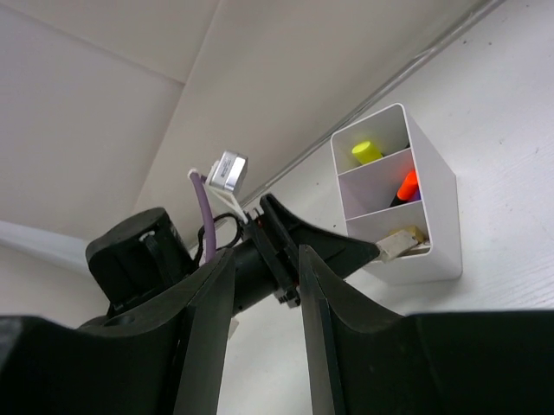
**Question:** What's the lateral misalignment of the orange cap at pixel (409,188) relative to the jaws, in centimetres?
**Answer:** Close to 14.5 centimetres to the right.

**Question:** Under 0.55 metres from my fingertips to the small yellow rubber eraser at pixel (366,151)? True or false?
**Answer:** True.

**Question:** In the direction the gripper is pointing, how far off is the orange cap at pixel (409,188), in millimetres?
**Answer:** 170 millimetres ahead.

